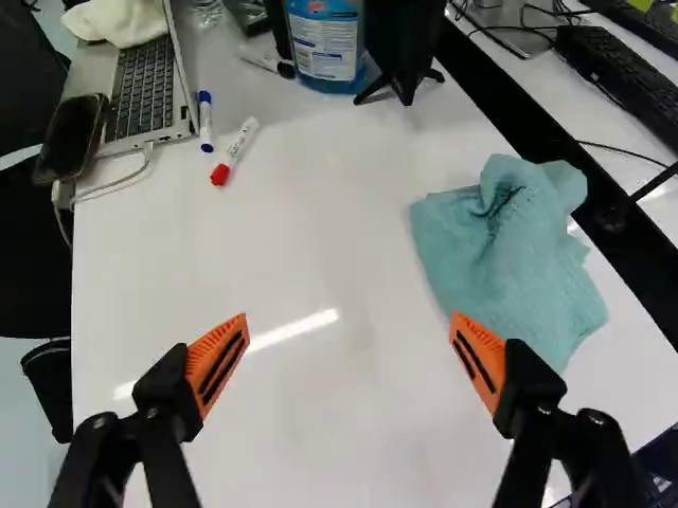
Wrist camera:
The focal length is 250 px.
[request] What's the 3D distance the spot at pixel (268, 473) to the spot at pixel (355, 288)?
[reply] 7.5 in or so.
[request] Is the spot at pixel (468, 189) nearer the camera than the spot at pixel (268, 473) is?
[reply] no
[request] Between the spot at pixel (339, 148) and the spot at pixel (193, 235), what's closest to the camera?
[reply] The spot at pixel (193, 235), I think.
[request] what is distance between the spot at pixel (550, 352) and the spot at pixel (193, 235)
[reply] Approximately 16.1 in.
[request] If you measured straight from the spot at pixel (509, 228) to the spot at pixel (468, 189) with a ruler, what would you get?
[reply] About 3.4 in, straight-line.
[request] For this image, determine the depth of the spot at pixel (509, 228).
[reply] Looks like 10.0 in.
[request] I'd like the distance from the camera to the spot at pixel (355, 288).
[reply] Around 11.3 in.
